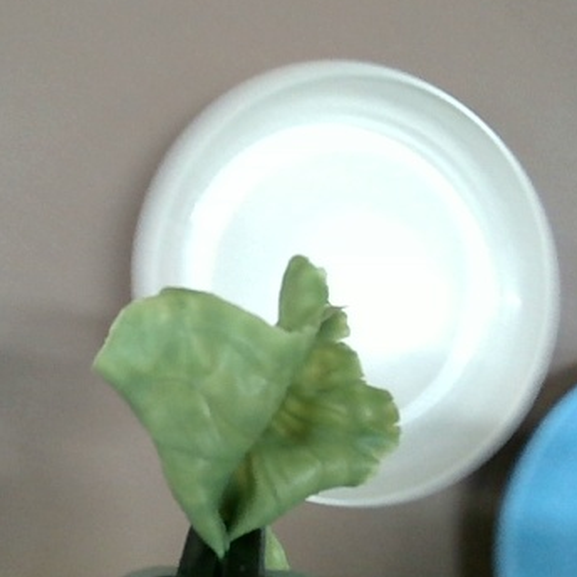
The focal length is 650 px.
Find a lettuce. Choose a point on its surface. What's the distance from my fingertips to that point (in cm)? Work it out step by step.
Where the fingertips would meet: at (229, 563), depth: about 16.4 cm
Lettuce: at (262, 415), depth: about 11.8 cm
Forward = object depth - fingertip depth = 11.8 - 16.4 = -4.6 cm
Right of the fingertips: about 0.9 cm
Down from the fingertips: about -4.5 cm
Distance = sqrt(forward^2 + right^2 + down^2) = sqrt((-4.6)^2 + 0.9^2 + (-4.5)^2) = 6.5 cm
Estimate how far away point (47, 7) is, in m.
0.281
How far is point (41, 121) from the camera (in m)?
0.278
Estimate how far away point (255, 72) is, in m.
0.302
